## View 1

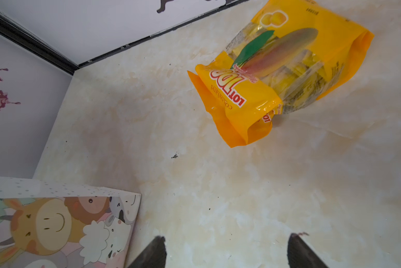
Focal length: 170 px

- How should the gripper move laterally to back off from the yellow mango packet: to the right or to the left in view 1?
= left
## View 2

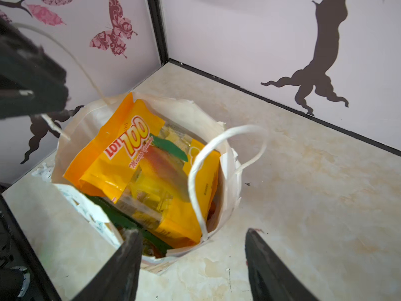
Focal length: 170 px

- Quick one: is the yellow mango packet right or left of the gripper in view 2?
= left
